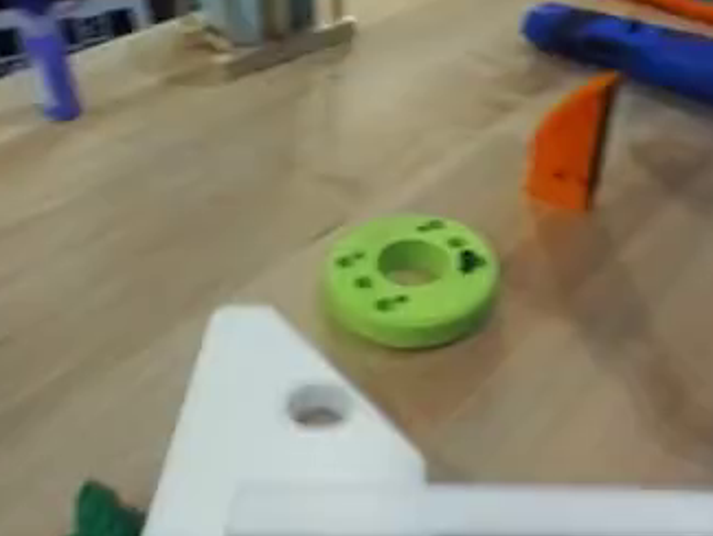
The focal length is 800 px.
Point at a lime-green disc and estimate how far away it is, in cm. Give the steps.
Position in the image: (413, 264)
Edges: (323, 282), (496, 282)
Size in the image = 496 - 323 = 173 px
Real size ≈ 8.7 cm
Distance = focal length × real size / size in the image = 800 × 8.7 / 173 = 40.2 cm
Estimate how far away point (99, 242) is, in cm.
45.2
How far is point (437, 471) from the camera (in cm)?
33.5
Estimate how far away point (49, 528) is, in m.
0.311
